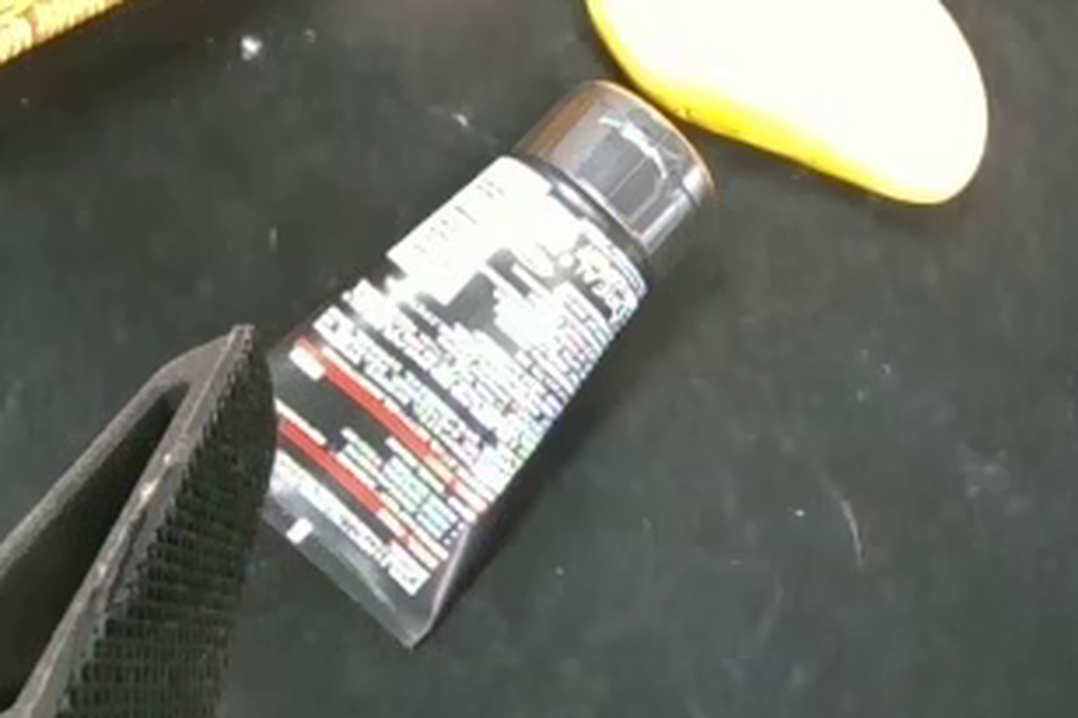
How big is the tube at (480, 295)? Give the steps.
Physical size: about 13.0 cm
Opposite edges: (309, 559), (614, 90)
Apparent size = sqrt((614 - 309)^2 + (559 - 90)^2) = 559 px
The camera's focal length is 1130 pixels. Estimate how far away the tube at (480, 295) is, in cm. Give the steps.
Depth = focal length * physical size / apparent size = 1130 * 13.0 / 559 = 26.3 cm
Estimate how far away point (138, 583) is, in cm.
8.5
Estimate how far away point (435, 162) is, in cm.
29.6
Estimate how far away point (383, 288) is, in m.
0.259
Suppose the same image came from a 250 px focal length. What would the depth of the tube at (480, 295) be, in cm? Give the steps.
Depth = focal length * physical size / apparent size = 250 * 13.0 / 559 = 5.8 cm
